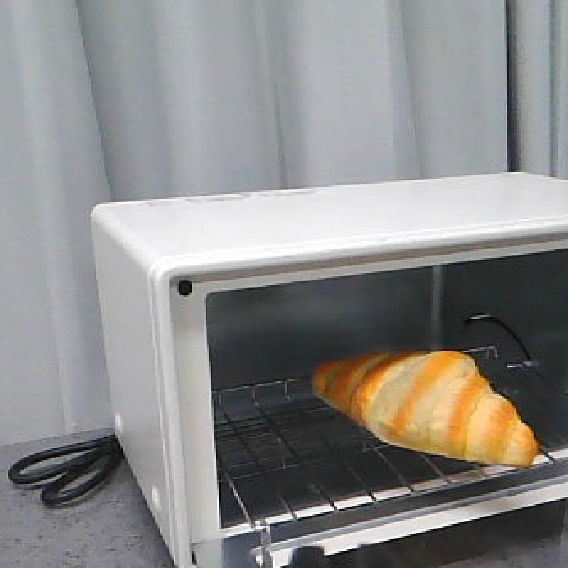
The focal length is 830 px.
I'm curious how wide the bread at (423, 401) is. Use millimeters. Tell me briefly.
To fit around the bread at (423, 401), the fingers should spread 59 millimeters.

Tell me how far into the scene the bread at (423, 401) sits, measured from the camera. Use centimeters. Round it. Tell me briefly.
Relative to the camera, the bread at (423, 401) sits at a depth of 47 centimeters.

